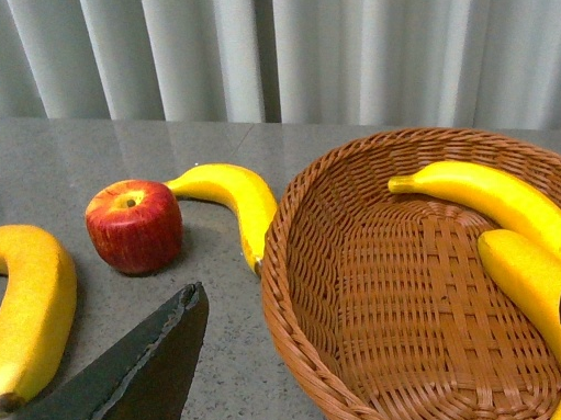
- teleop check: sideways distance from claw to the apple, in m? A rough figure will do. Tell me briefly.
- 0.16 m left, more or less.
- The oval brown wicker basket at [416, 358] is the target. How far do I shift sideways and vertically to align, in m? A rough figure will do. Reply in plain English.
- 0.04 m right and 0.15 m down to line up with the oval brown wicker basket.
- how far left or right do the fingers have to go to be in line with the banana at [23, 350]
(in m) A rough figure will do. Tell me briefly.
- For the banana at [23, 350]: 0.18 m left.
